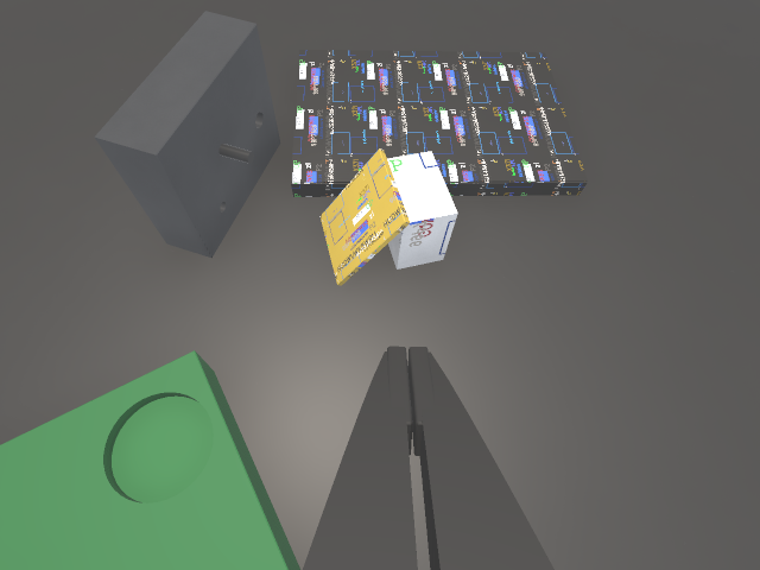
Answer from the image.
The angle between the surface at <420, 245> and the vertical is 0 degrees.
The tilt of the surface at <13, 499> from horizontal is 0 degrees.
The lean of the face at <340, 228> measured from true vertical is 36 degrees.
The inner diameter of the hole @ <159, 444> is 0.051m.
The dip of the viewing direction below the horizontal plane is 62 degrees.
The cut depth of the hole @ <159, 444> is 0.008m.
